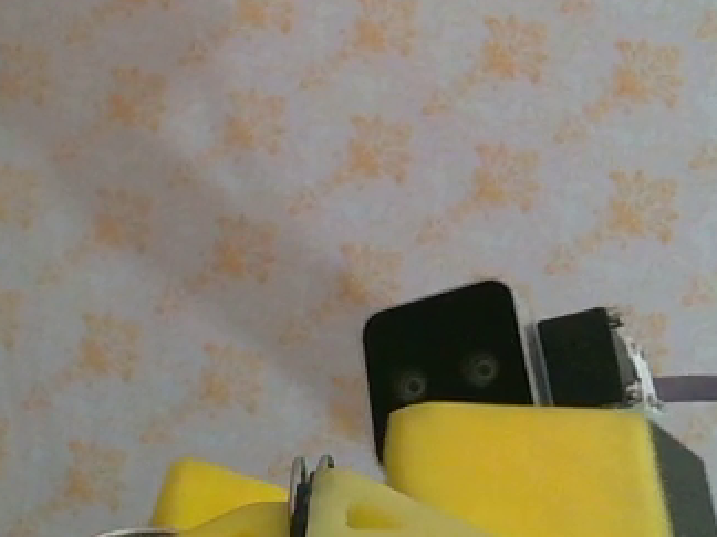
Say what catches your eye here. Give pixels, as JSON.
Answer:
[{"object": "keyring", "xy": [304, 480]}]

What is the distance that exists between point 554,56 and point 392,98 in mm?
119

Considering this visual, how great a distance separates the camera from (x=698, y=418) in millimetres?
615

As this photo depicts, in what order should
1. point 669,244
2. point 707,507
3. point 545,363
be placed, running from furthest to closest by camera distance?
point 669,244, point 545,363, point 707,507

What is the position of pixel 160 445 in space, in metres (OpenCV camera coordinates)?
(-0.145, 0.128, 0.633)

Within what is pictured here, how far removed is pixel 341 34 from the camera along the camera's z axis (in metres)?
0.637

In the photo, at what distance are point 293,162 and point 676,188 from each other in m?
0.270

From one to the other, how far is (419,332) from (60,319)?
1.591 feet

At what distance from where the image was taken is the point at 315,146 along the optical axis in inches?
25.02

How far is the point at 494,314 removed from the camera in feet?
0.692

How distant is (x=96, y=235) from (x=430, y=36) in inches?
11.39

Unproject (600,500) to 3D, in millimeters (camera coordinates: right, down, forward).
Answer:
(29, 28, 110)

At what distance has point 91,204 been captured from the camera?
64.3 cm

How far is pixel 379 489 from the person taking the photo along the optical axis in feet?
0.299

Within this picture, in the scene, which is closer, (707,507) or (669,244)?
(707,507)

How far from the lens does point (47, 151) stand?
64.6 cm

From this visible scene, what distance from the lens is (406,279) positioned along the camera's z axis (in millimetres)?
629

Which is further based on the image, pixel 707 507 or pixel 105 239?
pixel 105 239
